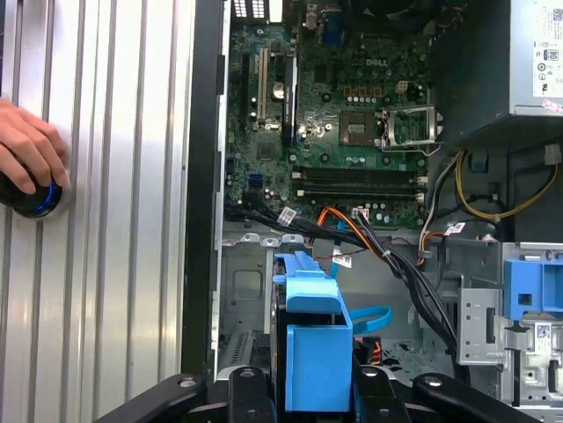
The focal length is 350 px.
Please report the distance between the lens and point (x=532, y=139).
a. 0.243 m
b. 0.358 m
b
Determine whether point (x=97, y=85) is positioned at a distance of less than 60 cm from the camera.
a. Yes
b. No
a
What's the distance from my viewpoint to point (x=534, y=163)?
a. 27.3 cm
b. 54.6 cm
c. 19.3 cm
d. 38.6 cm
d
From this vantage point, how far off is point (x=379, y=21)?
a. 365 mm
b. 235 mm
a
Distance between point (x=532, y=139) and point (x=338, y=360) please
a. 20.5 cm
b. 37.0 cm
b
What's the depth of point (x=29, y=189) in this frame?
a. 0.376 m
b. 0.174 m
a
